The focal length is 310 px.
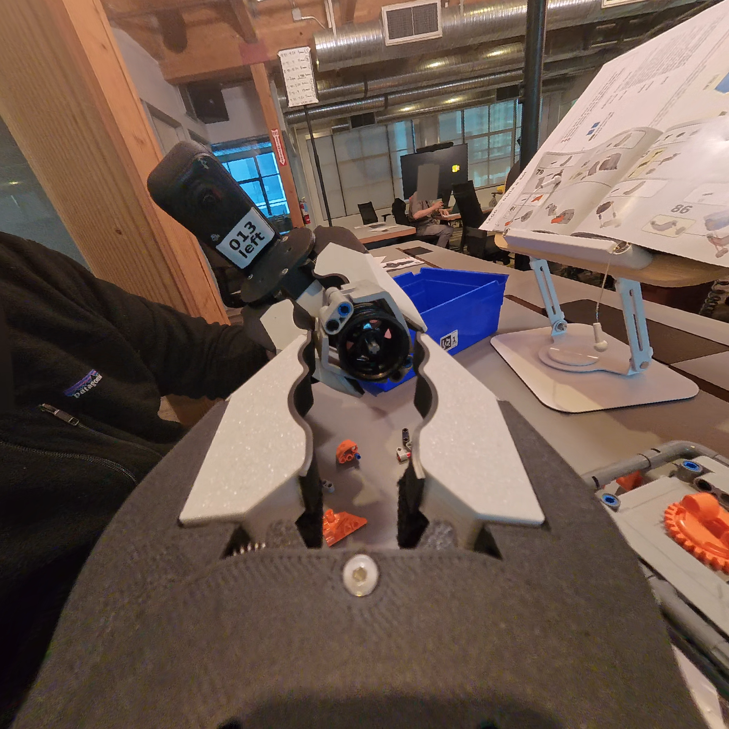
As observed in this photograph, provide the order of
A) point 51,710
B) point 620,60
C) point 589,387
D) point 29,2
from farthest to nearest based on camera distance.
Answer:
1. point 29,2
2. point 620,60
3. point 589,387
4. point 51,710

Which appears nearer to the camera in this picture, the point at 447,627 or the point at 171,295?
the point at 447,627

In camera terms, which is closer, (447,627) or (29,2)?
(447,627)

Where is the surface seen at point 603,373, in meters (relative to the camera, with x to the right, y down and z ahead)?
(0.309, 0.012, 0.397)

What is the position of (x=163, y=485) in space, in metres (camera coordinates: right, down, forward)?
(-0.044, 0.026, 0.067)

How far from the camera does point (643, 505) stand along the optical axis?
0.463 feet

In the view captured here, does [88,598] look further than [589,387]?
No

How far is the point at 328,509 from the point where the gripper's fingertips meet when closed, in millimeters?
202

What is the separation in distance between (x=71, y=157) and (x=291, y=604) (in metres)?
0.847

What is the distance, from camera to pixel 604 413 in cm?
34.2

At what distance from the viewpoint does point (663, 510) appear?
138 mm

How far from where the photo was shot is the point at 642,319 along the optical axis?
0.338m

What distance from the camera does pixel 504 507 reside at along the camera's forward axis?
2.50 inches

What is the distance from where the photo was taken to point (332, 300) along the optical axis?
12.5cm

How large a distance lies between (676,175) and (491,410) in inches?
13.63

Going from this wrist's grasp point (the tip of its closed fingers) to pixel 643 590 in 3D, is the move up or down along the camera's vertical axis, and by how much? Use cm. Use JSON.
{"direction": "down", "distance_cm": 5.3}

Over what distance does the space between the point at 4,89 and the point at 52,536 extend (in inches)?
29.62

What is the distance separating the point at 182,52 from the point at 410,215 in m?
3.577

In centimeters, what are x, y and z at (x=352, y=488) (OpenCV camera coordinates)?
(-1.2, 12.7, 31.4)

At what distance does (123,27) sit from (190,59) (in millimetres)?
749

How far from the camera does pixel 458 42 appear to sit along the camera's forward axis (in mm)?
3838

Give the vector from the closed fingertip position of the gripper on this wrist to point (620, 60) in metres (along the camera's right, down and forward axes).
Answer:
(0.365, -0.420, 0.284)

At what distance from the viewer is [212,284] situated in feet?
2.705

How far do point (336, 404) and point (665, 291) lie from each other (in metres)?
2.350

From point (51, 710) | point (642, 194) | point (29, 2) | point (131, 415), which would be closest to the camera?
point (51, 710)

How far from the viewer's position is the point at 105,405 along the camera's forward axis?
0.308 m

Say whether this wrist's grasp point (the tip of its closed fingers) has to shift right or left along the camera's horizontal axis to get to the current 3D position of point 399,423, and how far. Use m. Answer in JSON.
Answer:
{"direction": "right", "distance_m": 0.044}
